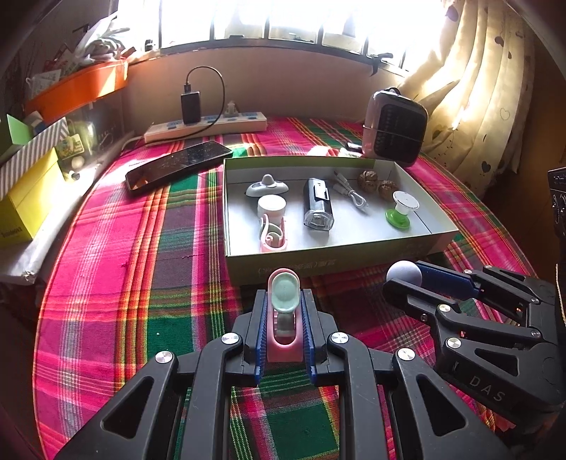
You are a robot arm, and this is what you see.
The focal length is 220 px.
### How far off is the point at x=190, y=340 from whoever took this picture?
Depth: 5 inches.

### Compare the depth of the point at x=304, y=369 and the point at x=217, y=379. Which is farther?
It's the point at x=304, y=369.

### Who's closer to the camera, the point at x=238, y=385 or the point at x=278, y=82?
The point at x=238, y=385 is nearer the lens.

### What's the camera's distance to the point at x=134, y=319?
The camera is 5 inches from the point at x=134, y=319.

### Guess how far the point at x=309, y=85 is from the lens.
Depth: 18 inches.

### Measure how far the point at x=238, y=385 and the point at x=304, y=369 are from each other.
My estimate is 3 inches.

